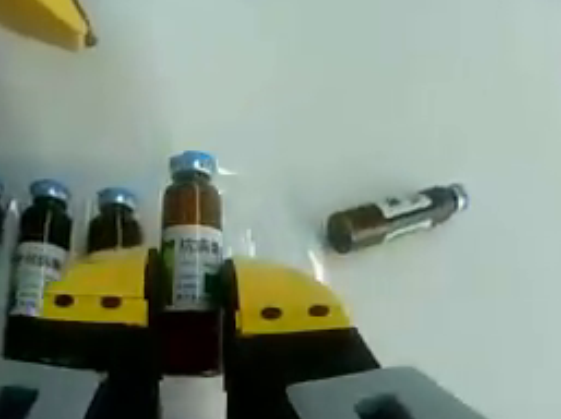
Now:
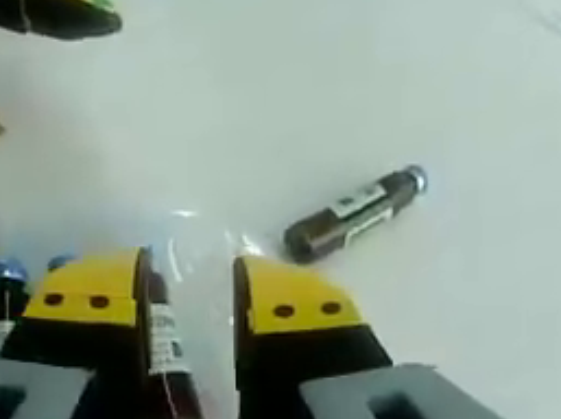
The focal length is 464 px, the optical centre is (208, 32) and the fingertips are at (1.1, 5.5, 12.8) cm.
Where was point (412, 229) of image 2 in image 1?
[444, 246]
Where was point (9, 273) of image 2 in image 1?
[53, 192]
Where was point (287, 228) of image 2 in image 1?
[332, 213]
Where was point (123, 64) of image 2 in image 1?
[198, 6]
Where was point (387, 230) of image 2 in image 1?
[423, 239]
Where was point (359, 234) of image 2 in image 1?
[397, 237]
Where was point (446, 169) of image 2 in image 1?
[483, 197]
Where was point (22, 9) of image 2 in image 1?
out of view
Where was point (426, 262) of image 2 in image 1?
[448, 282]
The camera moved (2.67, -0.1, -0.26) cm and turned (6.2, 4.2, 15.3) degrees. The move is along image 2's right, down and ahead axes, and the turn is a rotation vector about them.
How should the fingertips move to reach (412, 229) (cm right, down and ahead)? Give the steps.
Match in image 1: (444, 246)
Lens distortion: too large to triangulate
Depth ≈ 17.2 cm
Right of the camera ≈ 8.7 cm
Down from the camera ≈ 8.5 cm
Offset = (right, down, depth) - fingertips = (8.7, 8.5, 17.2) - (1.1, 5.5, 12.8) = (7.6, 3.0, 4.4) cm
Between the fingers? no
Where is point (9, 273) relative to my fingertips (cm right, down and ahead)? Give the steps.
Match in image 1: (53, 192)
Lens distortion: too large to triangulate
Depth ≈ 13.7 cm
Right of the camera ≈ -7.0 cm
Down from the camera ≈ 8.6 cm
Offset = (right, down, depth) - fingertips = (-7.0, 8.6, 13.7) - (1.1, 5.5, 12.8) = (-8.1, 3.1, 0.9) cm
Between the fingers? no
